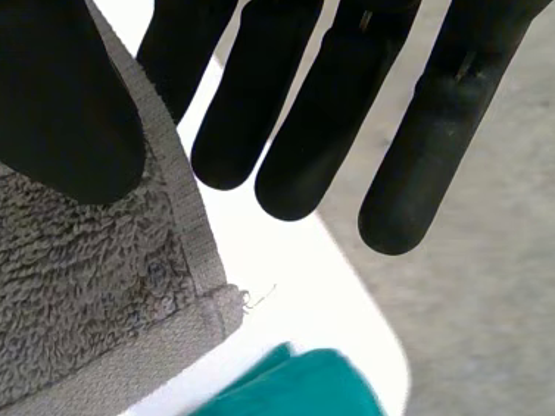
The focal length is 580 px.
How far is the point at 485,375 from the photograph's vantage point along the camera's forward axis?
0.662 m

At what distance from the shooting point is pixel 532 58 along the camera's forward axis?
55.4 centimetres

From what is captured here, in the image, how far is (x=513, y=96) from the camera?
568mm

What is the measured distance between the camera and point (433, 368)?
68.1 cm

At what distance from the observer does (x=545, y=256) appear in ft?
1.976

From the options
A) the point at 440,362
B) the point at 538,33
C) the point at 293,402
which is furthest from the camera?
the point at 440,362

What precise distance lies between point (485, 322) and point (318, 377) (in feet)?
1.034

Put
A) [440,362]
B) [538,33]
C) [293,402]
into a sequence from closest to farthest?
[293,402] < [538,33] < [440,362]

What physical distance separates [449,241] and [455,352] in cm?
13.2

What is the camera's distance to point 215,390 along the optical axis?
1.255 ft

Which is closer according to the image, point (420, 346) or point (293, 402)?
point (293, 402)

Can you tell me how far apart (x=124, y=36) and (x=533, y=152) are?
15.57 inches

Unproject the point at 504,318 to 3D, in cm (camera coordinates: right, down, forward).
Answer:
(23.8, 11.8, 63.5)

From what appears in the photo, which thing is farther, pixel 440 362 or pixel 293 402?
pixel 440 362

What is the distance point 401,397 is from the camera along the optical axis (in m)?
0.618

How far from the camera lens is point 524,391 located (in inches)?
25.68

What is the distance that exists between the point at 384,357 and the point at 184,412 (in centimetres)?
33.2

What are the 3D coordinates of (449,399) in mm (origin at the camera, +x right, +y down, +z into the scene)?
(198, 223, 686)

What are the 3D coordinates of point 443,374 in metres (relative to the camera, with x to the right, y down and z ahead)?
(0.189, 0.191, 0.678)

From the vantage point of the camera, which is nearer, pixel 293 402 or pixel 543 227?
pixel 293 402

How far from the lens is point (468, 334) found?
2.148 feet

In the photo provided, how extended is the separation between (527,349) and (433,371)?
0.103 meters

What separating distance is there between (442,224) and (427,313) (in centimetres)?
10.8
